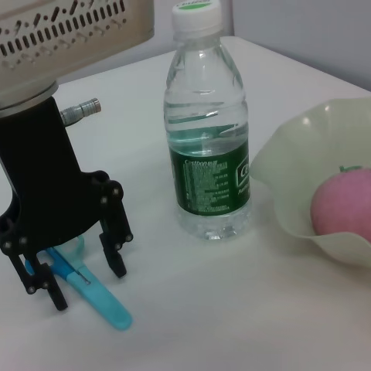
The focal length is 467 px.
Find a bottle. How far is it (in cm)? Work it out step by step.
Location: (209, 131)
Opposite edges: (164, 122), (247, 117)
Size in pixels = √((247 − 164)² + (122 − 117)²) = 83 px
True size ≈ 5.8 cm
Distance = focal length × true size ÷ size in pixels = 467 × 5.8 ÷ 83 = 32.6 cm
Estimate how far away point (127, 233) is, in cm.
32.8
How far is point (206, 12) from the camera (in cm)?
28.7
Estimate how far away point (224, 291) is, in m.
0.330
